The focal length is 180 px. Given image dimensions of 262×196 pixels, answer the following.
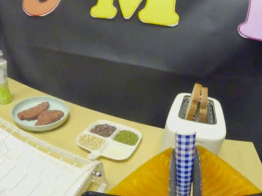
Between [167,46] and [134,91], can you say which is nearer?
[167,46]

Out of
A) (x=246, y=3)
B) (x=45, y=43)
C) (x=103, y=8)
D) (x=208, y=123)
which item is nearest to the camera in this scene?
(x=208, y=123)

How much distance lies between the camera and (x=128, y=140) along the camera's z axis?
500mm

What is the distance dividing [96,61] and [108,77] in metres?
0.08

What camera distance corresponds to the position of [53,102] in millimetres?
650

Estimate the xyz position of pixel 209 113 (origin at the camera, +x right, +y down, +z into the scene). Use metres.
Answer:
(0.167, 0.042, 0.374)

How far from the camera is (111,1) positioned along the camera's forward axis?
59.0 cm

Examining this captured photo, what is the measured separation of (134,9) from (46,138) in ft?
1.81

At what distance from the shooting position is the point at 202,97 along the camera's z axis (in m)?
0.37

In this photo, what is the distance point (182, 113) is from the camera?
0.38m

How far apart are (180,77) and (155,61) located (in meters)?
0.11

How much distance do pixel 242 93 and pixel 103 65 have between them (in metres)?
0.52

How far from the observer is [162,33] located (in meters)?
0.57

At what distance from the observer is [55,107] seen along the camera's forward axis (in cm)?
63.1

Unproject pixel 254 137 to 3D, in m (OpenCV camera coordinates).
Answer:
(0.460, 0.195, 0.580)

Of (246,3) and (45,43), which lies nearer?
(246,3)

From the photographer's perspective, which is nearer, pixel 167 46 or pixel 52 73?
pixel 167 46

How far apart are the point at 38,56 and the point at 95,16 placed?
34.7 centimetres

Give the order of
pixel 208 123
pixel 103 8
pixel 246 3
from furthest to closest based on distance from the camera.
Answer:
pixel 103 8, pixel 246 3, pixel 208 123

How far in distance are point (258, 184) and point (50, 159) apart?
1.628ft

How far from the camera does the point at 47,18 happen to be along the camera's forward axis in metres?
0.69

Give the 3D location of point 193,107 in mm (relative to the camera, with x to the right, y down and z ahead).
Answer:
(125, 23, 360)

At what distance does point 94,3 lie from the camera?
1.998 feet
